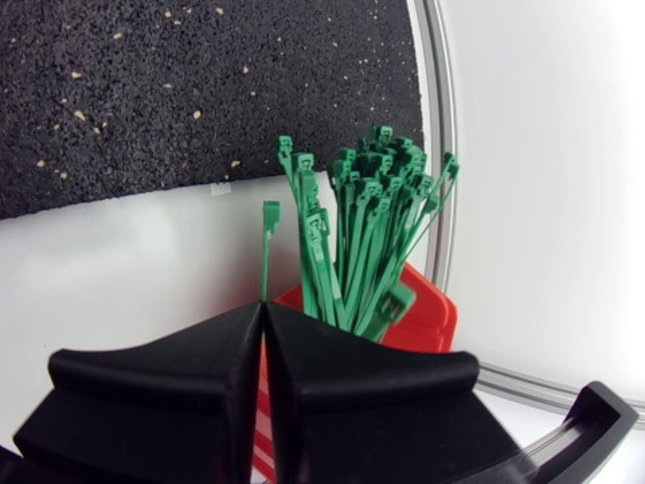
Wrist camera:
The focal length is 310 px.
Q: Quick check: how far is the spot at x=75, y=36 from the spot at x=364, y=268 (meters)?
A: Approximately 0.196 m
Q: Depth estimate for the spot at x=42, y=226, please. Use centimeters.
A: Approximately 9.8 cm
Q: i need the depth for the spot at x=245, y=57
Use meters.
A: Approximately 0.161 m
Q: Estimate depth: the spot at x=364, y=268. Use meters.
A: Approximately 0.173 m
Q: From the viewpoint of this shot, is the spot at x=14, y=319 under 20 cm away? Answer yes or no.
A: Yes
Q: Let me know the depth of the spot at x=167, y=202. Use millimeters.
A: Approximately 151 mm
